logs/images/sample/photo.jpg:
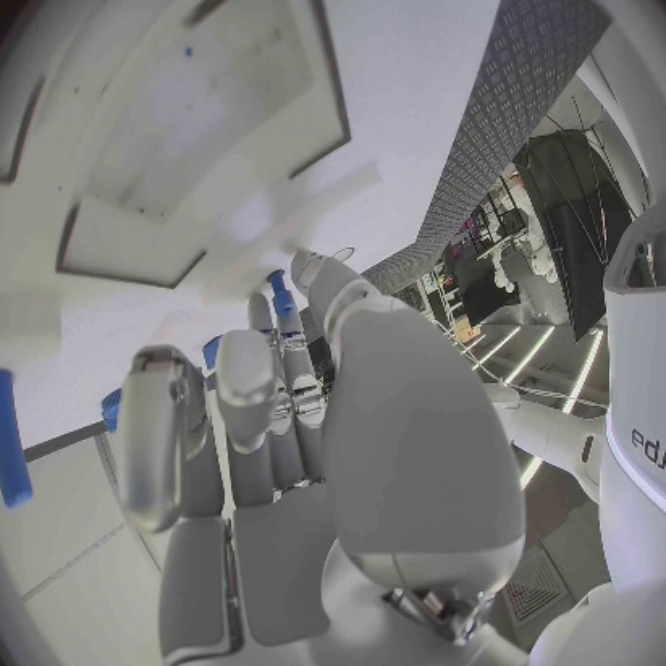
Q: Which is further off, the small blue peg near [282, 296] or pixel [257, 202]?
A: the small blue peg near [282, 296]
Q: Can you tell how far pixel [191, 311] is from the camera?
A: 11.7 cm
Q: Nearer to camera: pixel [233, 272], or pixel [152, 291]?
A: pixel [152, 291]
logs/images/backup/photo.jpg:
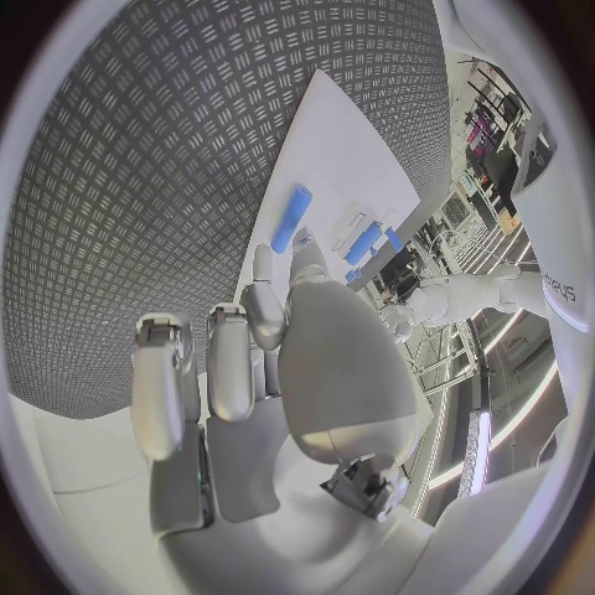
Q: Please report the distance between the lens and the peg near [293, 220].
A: 12.3 cm
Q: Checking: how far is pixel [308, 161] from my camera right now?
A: 10.7 cm
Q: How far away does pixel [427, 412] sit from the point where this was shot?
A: 93.2 cm
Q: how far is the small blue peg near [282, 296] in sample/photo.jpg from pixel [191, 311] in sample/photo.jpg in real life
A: 5.7 cm
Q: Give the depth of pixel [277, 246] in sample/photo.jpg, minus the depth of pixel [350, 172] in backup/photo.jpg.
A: -2.8 cm
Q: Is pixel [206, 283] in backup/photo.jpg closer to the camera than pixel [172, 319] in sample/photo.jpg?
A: no
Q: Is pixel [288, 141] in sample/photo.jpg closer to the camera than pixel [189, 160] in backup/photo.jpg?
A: yes
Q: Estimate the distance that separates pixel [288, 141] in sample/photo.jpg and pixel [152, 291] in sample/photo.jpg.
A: 8.4 cm
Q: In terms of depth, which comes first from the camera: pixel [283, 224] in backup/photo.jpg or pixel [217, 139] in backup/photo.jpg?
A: pixel [217, 139] in backup/photo.jpg
